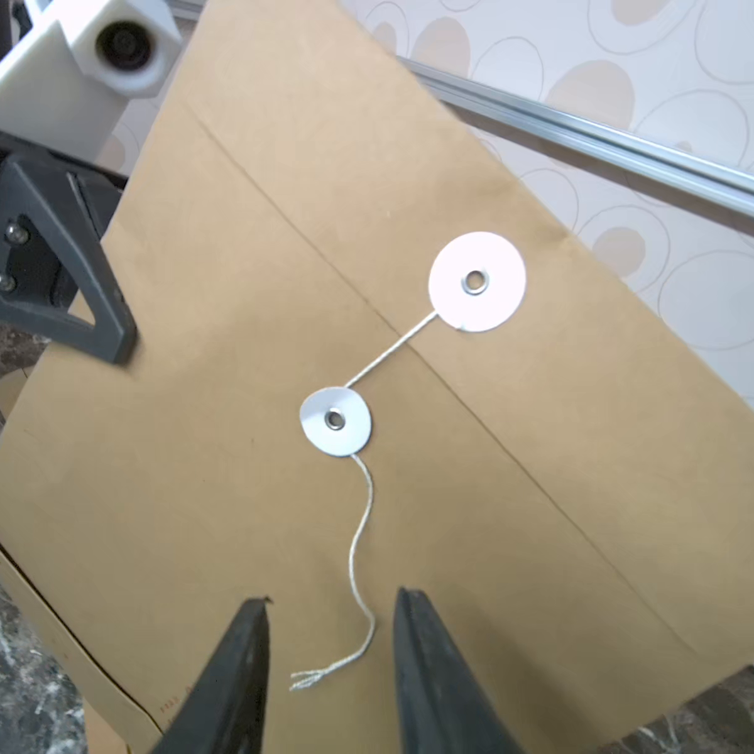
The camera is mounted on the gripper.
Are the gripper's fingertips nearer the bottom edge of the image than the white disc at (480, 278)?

Yes

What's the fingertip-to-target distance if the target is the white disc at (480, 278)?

Roughly 9.1 cm

